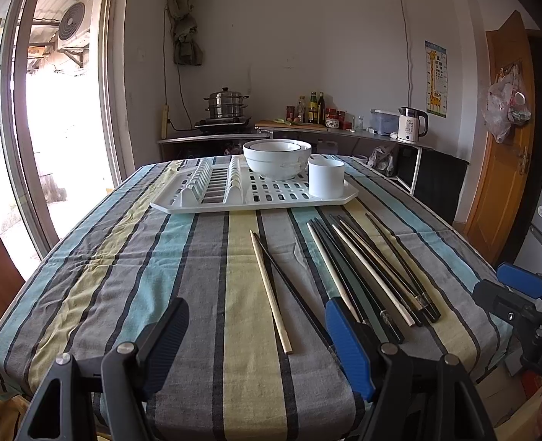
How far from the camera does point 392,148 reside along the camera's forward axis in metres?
1.57

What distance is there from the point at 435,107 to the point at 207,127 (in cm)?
187.0

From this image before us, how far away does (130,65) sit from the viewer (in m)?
0.94

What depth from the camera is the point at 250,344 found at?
0.18 meters

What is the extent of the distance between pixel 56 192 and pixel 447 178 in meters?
4.18

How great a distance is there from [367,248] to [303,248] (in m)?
0.09

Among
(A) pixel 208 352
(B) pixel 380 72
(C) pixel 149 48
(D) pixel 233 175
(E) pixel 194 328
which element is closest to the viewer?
(A) pixel 208 352

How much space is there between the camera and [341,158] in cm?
76.8

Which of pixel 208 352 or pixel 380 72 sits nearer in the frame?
pixel 208 352

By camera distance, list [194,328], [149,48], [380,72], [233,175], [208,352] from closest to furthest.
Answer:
[208,352] → [194,328] → [233,175] → [149,48] → [380,72]

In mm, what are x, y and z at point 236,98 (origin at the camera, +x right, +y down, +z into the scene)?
(-220, -821, 1419)

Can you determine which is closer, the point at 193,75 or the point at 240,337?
the point at 240,337

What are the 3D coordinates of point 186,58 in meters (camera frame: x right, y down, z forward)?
(-0.622, -1.284, 1.431)

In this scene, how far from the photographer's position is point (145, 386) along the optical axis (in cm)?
5.1

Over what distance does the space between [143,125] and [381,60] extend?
5.924 ft

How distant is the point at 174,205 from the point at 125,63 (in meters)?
1.17

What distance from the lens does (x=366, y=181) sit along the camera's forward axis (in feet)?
1.85

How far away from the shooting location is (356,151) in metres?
1.77

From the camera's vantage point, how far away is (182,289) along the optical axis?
23.1 centimetres

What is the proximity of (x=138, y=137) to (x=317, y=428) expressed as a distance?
1.48 m

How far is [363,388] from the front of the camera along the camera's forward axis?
5.9 cm

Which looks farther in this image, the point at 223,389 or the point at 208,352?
the point at 208,352

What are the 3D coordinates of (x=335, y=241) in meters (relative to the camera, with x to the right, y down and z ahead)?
(0.089, 0.028, 0.318)
